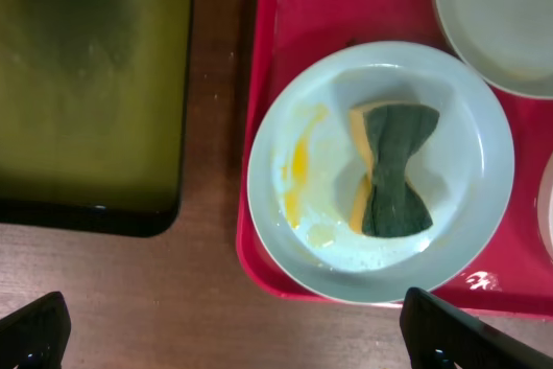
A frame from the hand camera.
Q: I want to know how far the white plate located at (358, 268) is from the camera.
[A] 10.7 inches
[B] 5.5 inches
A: A
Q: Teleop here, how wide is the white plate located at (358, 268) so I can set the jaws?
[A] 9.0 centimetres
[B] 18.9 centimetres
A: B
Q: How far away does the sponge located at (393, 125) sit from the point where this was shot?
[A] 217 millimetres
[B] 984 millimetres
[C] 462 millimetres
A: A
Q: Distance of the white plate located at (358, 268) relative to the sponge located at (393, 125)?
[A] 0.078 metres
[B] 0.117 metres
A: B
